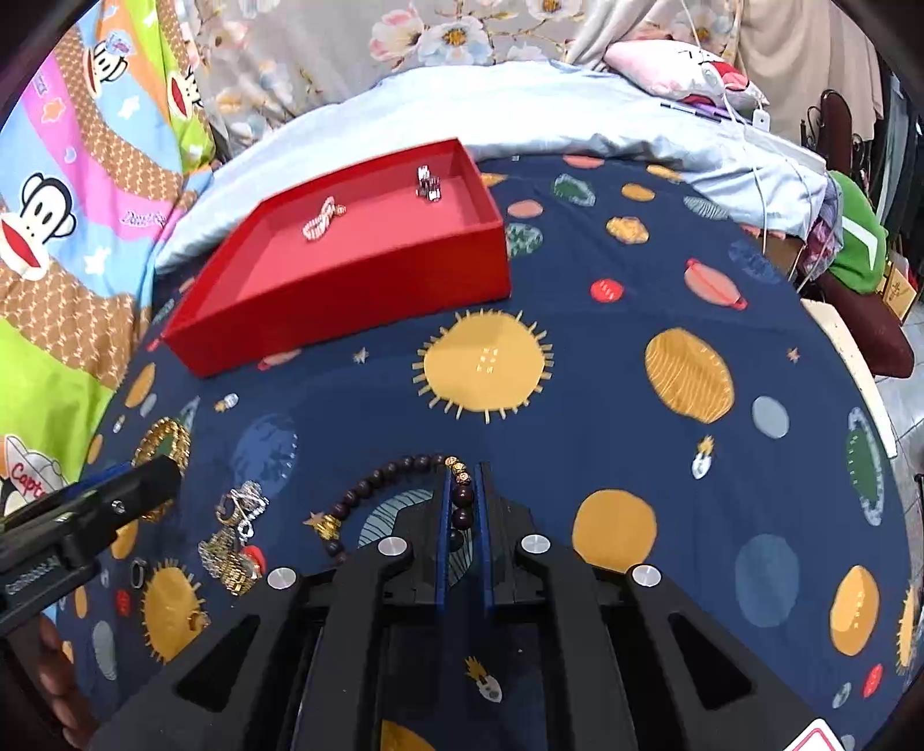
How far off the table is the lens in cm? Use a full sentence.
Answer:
The lens's height over the table is 14.0 centimeters.
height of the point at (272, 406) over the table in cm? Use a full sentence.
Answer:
Relative to the table, the height of the point at (272, 406) is 0.0 centimeters.
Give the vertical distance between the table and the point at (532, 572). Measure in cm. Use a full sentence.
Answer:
Relative to the table, the height of the point at (532, 572) is 5.4 centimeters.
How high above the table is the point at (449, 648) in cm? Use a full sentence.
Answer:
Relative to the table, the height of the point at (449, 648) is 0.0 centimeters.
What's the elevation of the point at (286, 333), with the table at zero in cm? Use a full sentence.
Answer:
Relative to the table, the height of the point at (286, 333) is 1.7 centimeters.
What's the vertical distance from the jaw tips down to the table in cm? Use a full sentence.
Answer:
The fingertips are 1.6 centimeters off the table.
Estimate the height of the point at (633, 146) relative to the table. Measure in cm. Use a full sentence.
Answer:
Relative to the table, the height of the point at (633, 146) is 1.6 centimeters.
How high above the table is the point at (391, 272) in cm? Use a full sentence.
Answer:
Measured up from the table, the point at (391, 272) is at 3.8 centimeters.
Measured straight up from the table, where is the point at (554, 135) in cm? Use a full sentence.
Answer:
Relative to the table, the height of the point at (554, 135) is 2.9 centimeters.
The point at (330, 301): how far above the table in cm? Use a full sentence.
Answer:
The point at (330, 301) is 3.2 centimeters above the table.
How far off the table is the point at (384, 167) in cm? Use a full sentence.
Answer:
Relative to the table, the height of the point at (384, 167) is 3.1 centimeters.
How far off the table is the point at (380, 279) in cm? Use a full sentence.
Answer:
Measured up from the table, the point at (380, 279) is at 3.6 centimeters.
